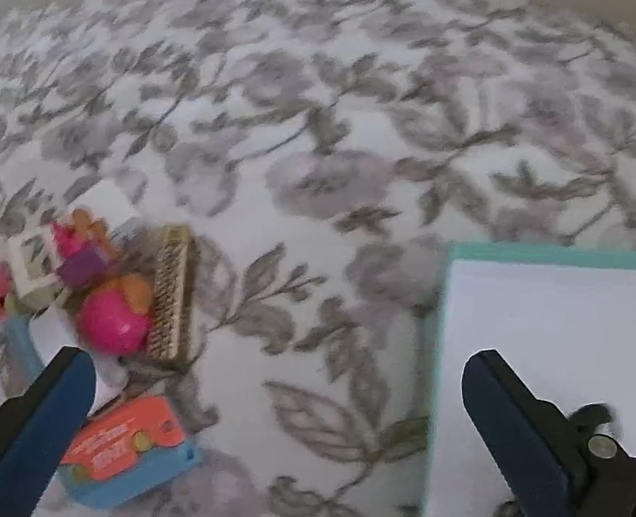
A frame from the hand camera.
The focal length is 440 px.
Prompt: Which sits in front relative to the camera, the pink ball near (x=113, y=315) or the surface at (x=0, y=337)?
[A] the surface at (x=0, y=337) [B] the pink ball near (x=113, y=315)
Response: [B] the pink ball near (x=113, y=315)

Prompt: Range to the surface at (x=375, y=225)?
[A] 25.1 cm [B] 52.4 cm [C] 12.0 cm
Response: [A] 25.1 cm

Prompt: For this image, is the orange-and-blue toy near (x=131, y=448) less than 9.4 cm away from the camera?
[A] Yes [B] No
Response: [B] No

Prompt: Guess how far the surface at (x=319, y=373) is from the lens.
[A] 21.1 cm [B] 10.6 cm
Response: [A] 21.1 cm

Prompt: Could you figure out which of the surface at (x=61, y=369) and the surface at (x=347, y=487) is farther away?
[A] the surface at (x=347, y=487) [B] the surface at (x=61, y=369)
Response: [A] the surface at (x=347, y=487)

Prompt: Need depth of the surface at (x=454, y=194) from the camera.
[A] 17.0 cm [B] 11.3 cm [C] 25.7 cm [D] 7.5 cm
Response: [C] 25.7 cm

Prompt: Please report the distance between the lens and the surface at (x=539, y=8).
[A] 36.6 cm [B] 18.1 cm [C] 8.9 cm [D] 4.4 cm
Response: [A] 36.6 cm

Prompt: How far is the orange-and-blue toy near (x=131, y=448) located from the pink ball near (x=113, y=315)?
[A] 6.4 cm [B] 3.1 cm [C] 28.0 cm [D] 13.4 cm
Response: [A] 6.4 cm

